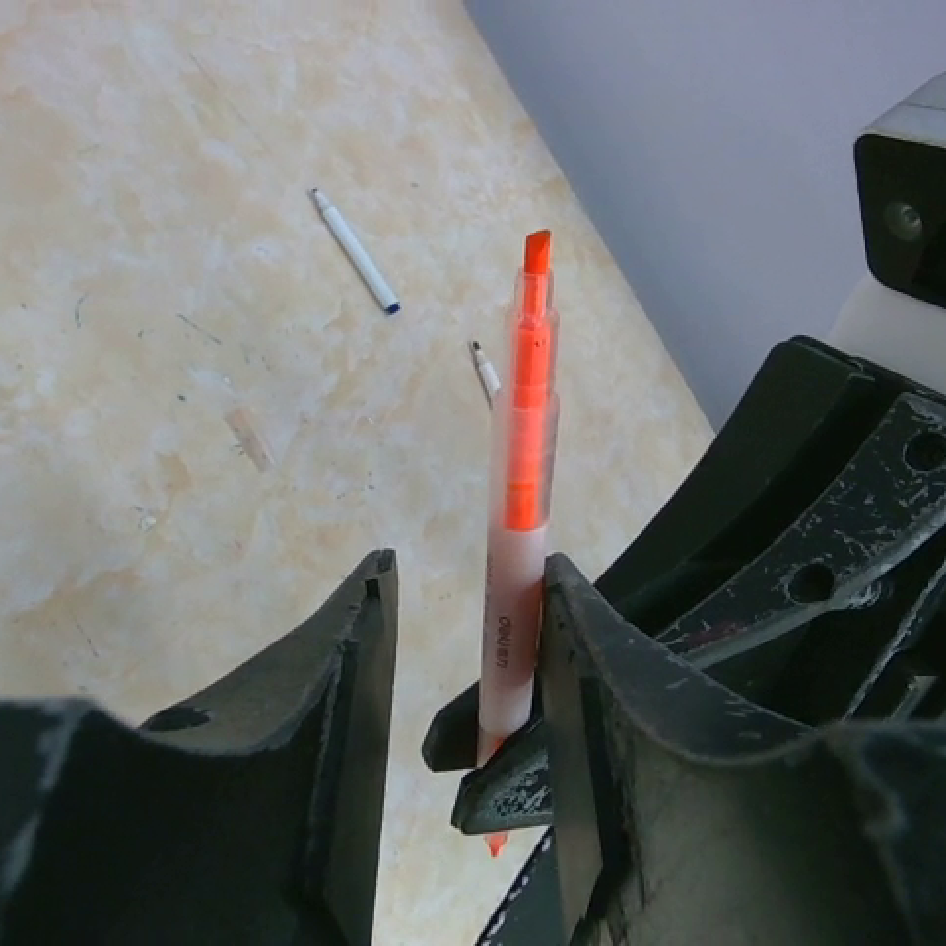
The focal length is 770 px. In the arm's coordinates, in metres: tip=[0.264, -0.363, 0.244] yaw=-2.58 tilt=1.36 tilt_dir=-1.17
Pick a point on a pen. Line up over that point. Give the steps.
Pen: pixel (527, 408)
Spot straight below the gripper: (137, 705)
Gap right in the picture ≈ -0.018 m (measured in the arm's xy plane; from this camera angle, the point appears right of the landing spot)
Gap up in the picture ≈ 0.013 m
Picture right, in the arm's axes = (cos(yaw), sin(yaw)) = (cos(-2.58), sin(-2.58)) = (-0.846, -0.533)
Picture up, in the arm's axes = (-sin(yaw), cos(yaw)) = (0.533, -0.846)
Move = gap right × picture right + gap up × picture up = -0.018 × (-0.846, -0.533) + 0.013 × (0.533, -0.846) = (0.022, -0.001) m
Target = tip + move = (0.264, -0.363) + (0.022, -0.001) = (0.286, -0.364) m
Length of the move = √(0.022² + (-0.001)²) = 0.022 m
Lined up already (within 0.02 m)? 0.022 ≥ 0.02, so no
